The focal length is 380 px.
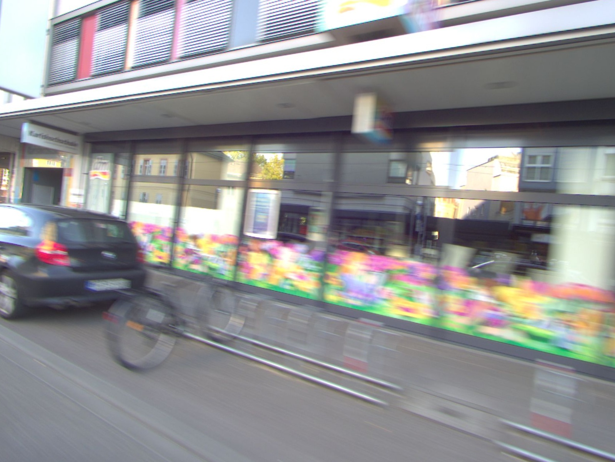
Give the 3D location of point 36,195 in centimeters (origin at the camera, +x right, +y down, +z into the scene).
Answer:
(-980, -123, 1418)

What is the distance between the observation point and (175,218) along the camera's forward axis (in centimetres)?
934

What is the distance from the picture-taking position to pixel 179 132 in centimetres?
908

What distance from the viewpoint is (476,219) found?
693 inches

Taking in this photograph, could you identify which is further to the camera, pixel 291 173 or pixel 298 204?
pixel 298 204

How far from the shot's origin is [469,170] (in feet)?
24.4

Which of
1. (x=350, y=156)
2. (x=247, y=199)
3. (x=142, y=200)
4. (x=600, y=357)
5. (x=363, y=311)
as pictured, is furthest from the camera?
(x=142, y=200)

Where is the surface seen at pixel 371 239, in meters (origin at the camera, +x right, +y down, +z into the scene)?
(2.02, 0.26, 11.93)

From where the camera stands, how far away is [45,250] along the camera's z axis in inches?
187

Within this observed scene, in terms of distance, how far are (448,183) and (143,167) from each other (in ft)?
30.2

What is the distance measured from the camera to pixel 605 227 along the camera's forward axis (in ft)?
15.7

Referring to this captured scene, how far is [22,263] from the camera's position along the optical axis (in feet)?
15.6

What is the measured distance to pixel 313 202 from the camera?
762 inches

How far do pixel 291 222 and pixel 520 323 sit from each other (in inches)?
489

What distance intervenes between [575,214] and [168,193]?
10950mm

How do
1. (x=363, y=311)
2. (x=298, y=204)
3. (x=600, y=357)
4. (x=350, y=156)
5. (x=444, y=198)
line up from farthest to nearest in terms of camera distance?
(x=298, y=204)
(x=350, y=156)
(x=363, y=311)
(x=444, y=198)
(x=600, y=357)

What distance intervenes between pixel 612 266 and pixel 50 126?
13057 millimetres

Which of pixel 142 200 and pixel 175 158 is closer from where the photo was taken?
pixel 175 158

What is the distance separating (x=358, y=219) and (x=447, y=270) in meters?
18.4

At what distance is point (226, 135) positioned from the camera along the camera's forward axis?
821 cm

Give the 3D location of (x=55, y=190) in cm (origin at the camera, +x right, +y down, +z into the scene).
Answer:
(-946, -145, 1468)

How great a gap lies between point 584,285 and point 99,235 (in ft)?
22.1

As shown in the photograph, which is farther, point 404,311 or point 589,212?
point 404,311
